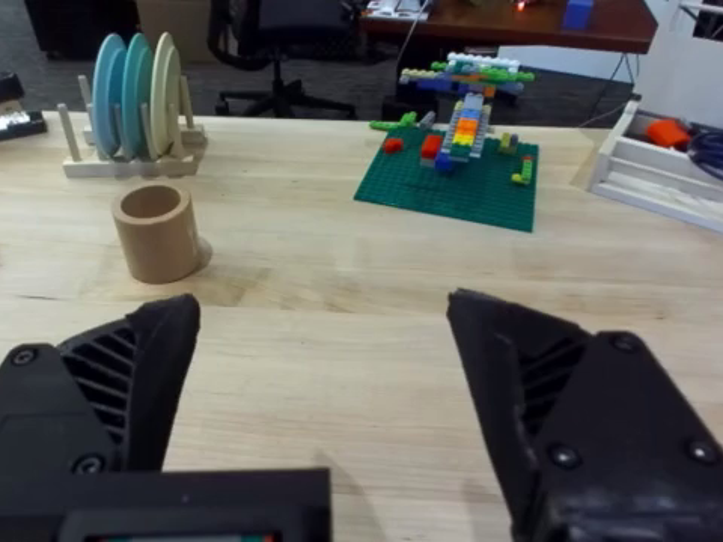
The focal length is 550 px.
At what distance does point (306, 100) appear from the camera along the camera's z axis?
2.470 metres

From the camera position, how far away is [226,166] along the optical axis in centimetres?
55.0

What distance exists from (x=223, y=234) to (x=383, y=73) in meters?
2.708

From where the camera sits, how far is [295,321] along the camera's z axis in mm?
392

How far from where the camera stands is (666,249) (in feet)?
1.573

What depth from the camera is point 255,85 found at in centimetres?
278.4

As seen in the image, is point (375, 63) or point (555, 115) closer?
point (555, 115)

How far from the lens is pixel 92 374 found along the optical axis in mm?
138

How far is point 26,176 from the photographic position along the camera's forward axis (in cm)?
52.0

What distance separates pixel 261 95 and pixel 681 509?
261.0cm

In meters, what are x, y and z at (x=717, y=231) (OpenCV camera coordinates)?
(0.306, -0.035, 0.500)

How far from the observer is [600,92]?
281.7 cm

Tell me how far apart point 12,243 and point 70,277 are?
0.077 m

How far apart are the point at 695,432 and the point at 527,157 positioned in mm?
489

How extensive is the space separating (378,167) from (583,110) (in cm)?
240.8

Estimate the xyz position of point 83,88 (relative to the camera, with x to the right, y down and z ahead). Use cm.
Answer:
(-27.5, -18.1, 52.4)

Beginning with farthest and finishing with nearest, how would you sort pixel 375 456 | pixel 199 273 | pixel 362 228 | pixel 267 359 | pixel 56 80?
pixel 56 80
pixel 362 228
pixel 199 273
pixel 267 359
pixel 375 456

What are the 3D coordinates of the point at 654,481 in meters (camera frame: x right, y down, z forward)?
(0.054, 0.039, 0.106)

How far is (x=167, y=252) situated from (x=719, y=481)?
363mm

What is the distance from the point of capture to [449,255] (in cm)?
45.8

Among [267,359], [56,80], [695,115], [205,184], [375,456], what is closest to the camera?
[375,456]

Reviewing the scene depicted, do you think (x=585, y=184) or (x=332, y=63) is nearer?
(x=585, y=184)

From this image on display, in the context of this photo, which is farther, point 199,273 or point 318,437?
point 199,273
